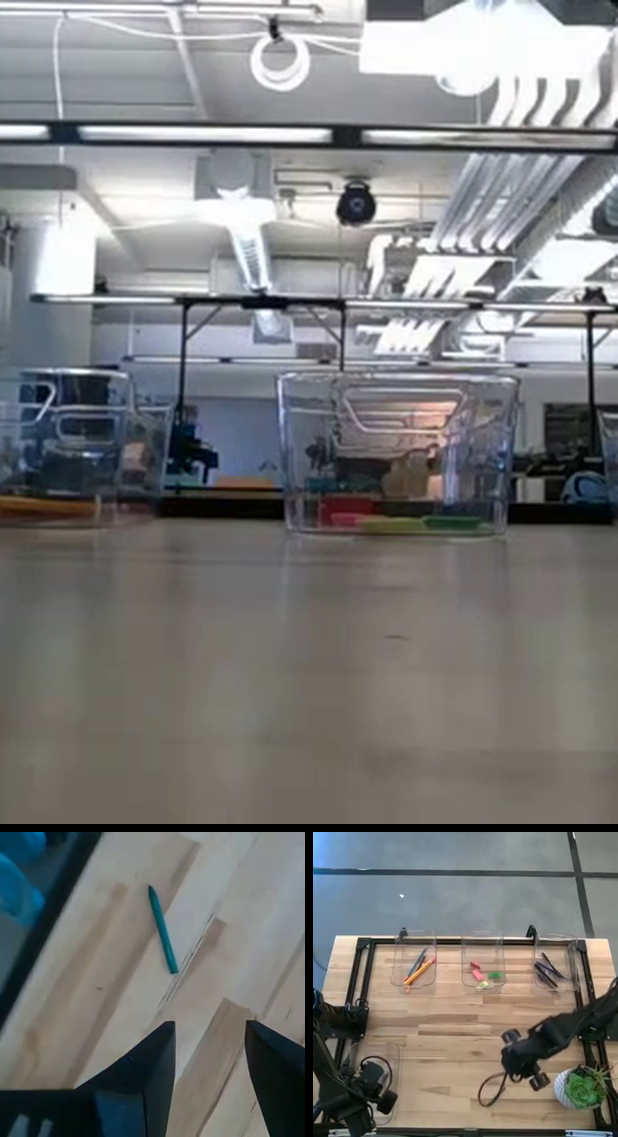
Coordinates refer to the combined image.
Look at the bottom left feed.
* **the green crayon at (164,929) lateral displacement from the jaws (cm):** left 3.4
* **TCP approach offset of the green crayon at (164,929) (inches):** 7.0
